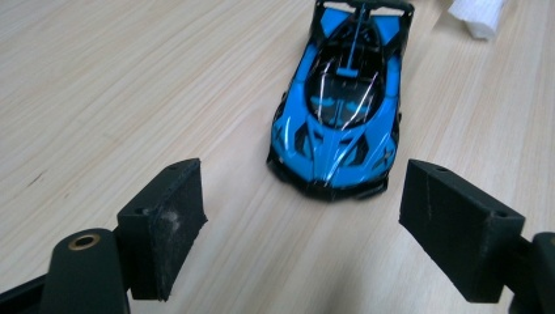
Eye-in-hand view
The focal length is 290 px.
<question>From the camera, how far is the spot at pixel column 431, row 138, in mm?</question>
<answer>Estimated at 173 millimetres.</answer>
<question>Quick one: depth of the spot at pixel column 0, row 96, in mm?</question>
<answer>It's about 214 millimetres away.</answer>
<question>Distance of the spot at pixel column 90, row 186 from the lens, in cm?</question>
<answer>Maybe 16.7 centimetres.</answer>
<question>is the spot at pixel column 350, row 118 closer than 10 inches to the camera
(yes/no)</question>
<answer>Yes.</answer>
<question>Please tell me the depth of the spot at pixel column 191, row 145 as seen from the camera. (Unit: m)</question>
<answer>0.179 metres, roughly.</answer>
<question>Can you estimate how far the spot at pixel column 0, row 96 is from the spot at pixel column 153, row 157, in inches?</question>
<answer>Roughly 5.8 inches in a straight line.</answer>
